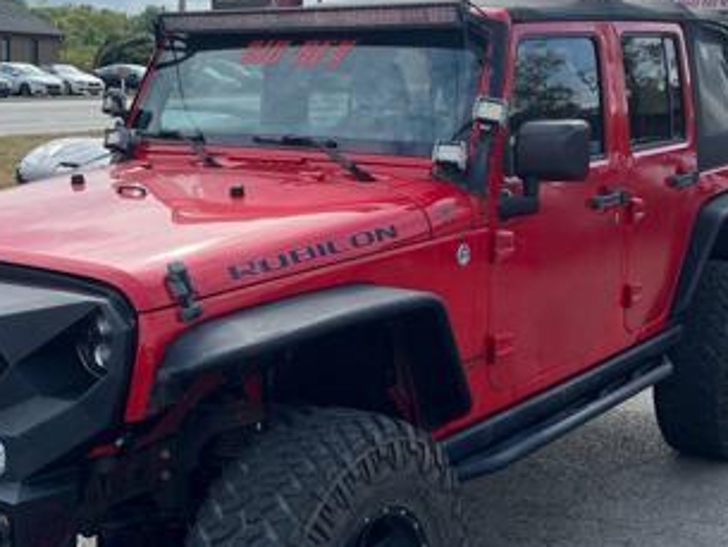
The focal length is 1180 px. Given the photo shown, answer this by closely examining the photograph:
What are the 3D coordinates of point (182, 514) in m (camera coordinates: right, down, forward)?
(-0.48, 0.64, 3.14)

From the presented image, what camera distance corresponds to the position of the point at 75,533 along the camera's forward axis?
2.72 meters

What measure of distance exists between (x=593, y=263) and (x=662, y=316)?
833 mm

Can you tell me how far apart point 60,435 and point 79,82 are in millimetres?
53455

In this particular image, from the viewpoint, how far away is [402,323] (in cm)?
332

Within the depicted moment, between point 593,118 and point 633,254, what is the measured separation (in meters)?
0.60

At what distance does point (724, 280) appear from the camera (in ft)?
16.8

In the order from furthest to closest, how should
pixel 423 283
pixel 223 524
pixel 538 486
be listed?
1. pixel 538 486
2. pixel 423 283
3. pixel 223 524

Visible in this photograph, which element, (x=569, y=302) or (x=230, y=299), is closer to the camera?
(x=230, y=299)

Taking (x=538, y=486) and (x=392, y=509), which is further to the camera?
(x=538, y=486)

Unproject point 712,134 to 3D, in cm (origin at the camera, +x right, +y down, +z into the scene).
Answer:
(155, -62, 529)

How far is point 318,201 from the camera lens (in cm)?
339

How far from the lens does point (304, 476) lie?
276cm

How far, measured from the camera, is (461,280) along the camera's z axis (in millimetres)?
3537

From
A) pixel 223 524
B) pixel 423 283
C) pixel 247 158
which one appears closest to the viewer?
pixel 223 524

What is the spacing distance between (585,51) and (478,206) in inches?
40.8

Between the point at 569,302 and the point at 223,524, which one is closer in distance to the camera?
the point at 223,524

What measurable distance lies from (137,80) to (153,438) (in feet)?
8.37

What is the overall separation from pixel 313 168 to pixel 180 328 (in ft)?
4.05

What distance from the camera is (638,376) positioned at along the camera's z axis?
4728 millimetres

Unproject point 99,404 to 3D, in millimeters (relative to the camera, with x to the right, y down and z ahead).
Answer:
(-586, 290, 2594)

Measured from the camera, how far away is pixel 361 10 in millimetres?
3890

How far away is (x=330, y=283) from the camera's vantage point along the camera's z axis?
3.08 meters
